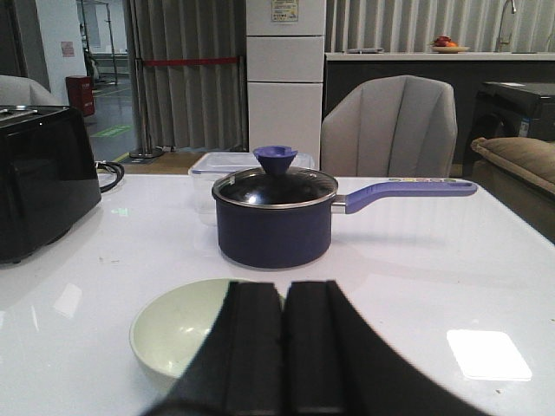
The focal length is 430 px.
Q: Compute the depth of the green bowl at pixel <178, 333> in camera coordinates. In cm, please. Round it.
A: 42 cm.
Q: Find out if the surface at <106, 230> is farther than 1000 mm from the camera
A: No.
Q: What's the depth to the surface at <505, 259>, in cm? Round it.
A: 57 cm.
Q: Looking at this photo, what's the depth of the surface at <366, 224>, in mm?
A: 679 mm.
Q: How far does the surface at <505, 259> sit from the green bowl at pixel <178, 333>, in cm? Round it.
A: 43 cm.
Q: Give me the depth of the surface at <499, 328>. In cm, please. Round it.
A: 43 cm.
